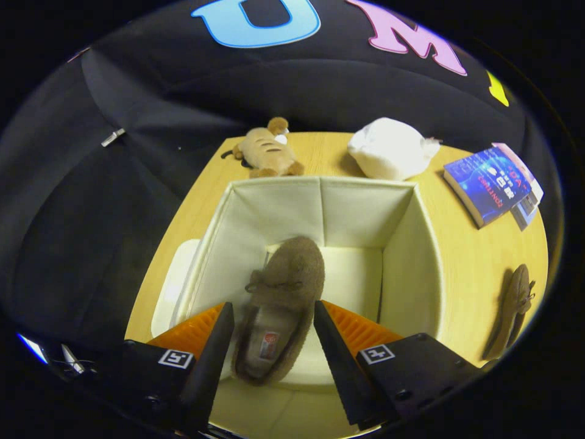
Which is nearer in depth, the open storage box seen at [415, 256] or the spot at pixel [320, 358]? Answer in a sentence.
The open storage box seen at [415, 256] is nearer.
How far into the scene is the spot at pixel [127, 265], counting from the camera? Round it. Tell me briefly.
0.55 m or so.
